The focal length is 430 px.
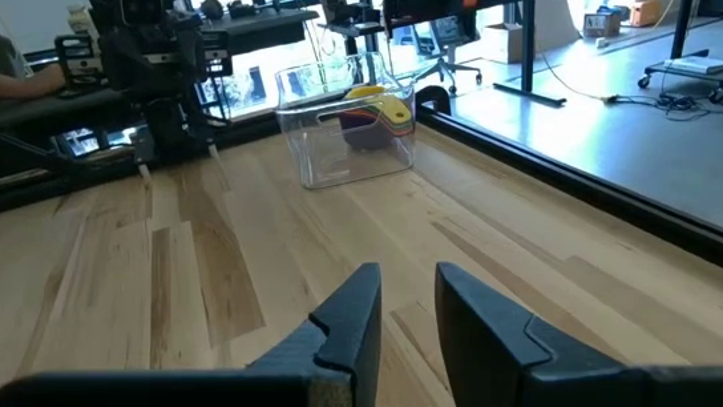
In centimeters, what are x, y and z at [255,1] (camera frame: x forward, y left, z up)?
(126.3, 30.7, 58.5)

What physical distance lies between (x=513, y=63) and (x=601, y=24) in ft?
3.55

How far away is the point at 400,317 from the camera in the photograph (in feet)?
1.08

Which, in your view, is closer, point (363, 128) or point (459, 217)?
point (459, 217)

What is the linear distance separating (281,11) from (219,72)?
2.216ft

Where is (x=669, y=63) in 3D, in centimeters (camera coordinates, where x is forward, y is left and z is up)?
(287.7, -209.6, 95.5)

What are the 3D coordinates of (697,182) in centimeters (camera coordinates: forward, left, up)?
(188.5, -150.2, 9.2)

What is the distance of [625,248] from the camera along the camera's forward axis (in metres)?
0.35

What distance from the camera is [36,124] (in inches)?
36.15

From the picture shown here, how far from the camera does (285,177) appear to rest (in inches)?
23.23

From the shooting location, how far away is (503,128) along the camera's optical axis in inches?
110.06

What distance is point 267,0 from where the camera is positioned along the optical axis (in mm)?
1254

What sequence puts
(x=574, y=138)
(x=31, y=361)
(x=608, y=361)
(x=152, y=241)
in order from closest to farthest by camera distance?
(x=608, y=361)
(x=31, y=361)
(x=152, y=241)
(x=574, y=138)

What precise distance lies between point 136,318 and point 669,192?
215.3 centimetres

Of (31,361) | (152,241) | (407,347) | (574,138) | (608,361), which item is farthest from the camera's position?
(574,138)

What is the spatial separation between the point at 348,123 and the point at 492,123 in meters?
2.57

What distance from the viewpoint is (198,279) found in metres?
0.41

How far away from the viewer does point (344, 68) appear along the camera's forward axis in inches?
29.82

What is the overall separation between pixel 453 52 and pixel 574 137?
1.71 meters

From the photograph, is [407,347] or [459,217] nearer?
[407,347]

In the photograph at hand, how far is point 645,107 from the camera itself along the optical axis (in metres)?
2.71

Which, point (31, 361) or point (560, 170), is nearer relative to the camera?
point (31, 361)

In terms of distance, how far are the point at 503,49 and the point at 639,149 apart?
2001mm
